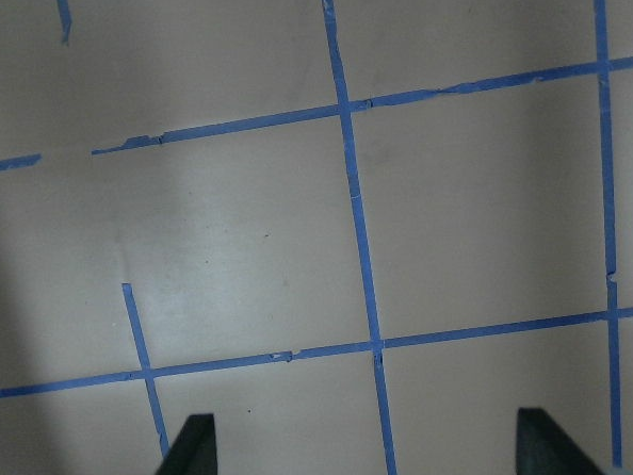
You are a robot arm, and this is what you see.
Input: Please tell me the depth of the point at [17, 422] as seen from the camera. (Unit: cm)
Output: 56.1 cm
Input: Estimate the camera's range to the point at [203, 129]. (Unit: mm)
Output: 484 mm
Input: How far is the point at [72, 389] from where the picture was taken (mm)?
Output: 548 mm
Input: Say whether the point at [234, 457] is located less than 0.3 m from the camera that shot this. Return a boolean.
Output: false
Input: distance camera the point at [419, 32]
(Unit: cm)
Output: 45.4 cm
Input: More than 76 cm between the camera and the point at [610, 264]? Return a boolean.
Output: false
